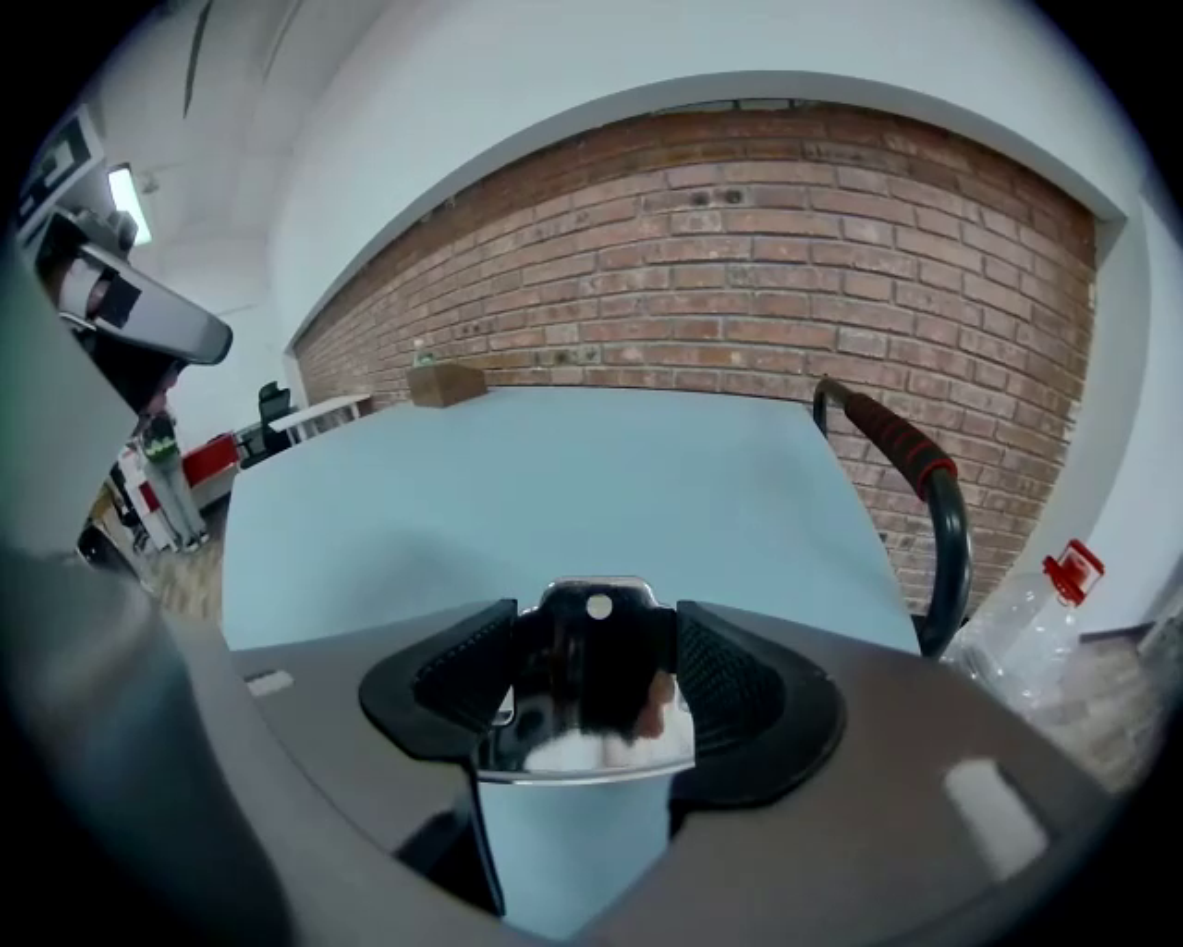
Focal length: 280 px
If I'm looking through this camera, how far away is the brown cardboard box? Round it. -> 68 cm
